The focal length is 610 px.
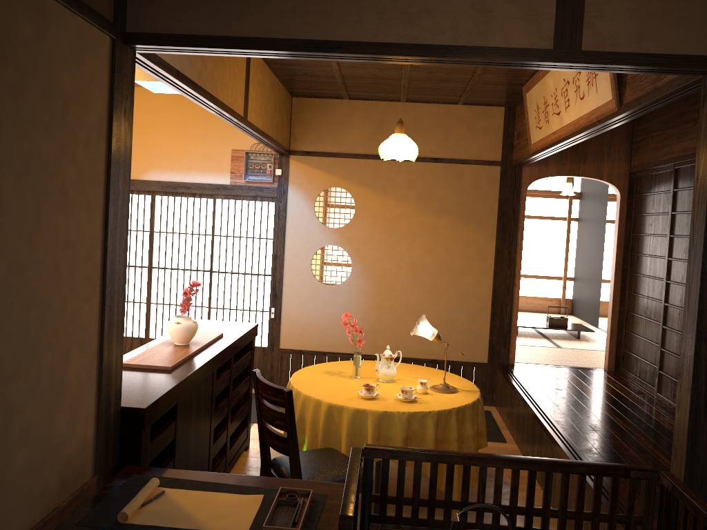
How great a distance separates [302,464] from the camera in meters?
3.30

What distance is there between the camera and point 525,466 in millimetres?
2318

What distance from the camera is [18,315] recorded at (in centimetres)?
184

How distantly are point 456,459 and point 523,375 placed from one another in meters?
3.70

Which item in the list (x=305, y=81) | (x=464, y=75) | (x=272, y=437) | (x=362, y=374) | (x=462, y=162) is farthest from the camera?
(x=462, y=162)

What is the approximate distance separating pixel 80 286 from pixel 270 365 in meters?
4.32

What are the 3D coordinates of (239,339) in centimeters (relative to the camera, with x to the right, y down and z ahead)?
(-77, 62, 414)

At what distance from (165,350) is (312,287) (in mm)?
2859

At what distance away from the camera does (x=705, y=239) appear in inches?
90.1

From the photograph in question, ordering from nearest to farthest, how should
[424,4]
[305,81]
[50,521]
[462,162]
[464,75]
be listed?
[50,521] < [424,4] < [464,75] < [305,81] < [462,162]

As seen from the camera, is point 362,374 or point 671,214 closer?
point 362,374

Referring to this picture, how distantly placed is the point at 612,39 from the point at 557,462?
63.1 inches

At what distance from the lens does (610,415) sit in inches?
184

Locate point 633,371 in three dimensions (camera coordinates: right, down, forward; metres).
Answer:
(2.68, 1.19, 5.86)

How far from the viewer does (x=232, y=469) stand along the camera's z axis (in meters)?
4.33

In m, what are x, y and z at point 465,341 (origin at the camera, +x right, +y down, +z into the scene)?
(1.14, 0.96, 6.24)

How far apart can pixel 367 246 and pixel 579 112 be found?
285 centimetres

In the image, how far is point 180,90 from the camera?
10.7 ft

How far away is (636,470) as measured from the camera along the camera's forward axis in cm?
229

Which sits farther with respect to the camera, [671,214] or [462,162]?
[462,162]

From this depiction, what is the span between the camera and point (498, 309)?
20.3 ft

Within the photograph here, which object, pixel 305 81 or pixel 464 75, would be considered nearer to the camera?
pixel 464 75

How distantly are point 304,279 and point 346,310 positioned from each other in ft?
1.77
